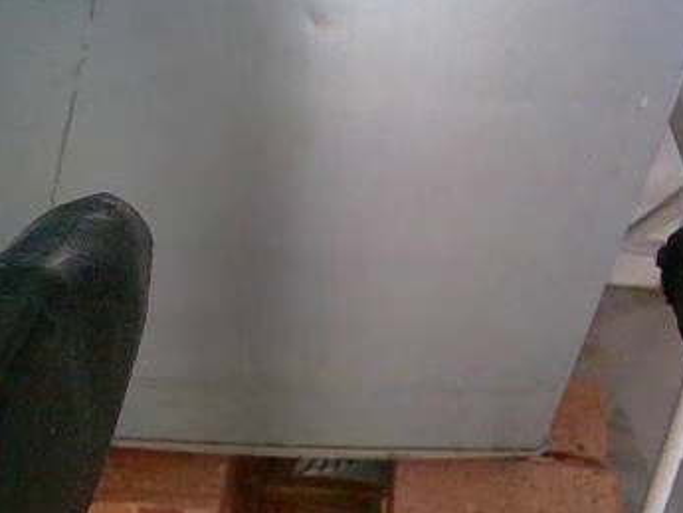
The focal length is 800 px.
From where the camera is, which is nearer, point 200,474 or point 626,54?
point 626,54

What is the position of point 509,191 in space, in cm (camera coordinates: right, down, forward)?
(10.7, -4.2, 50.4)

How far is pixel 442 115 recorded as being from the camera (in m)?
0.462

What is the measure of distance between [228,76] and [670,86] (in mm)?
254

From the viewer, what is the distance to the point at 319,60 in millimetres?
434

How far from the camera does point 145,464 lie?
74.0 centimetres

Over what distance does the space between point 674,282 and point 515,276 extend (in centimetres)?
46.9

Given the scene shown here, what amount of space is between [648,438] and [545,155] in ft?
2.062

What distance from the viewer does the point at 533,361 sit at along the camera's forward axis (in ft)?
2.099

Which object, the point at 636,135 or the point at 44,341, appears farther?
the point at 636,135

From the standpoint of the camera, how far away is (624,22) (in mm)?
422

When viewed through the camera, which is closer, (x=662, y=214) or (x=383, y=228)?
(x=383, y=228)

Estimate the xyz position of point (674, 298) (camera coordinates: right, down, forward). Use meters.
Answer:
(0.042, 0.005, 0.101)

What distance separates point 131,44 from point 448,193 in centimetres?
21.1

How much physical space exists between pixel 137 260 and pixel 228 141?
38.5cm

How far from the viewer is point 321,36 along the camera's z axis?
423 millimetres

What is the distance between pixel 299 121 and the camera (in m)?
0.463

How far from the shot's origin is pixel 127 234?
0.095m

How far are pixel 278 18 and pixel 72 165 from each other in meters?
0.164

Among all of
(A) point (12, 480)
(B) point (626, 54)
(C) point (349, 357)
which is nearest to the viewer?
(A) point (12, 480)

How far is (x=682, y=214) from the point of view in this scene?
0.786 metres

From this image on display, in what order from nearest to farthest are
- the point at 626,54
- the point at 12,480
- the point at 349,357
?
the point at 12,480 < the point at 626,54 < the point at 349,357

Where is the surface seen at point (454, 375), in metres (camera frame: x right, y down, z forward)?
(0.091, 0.094, 0.649)
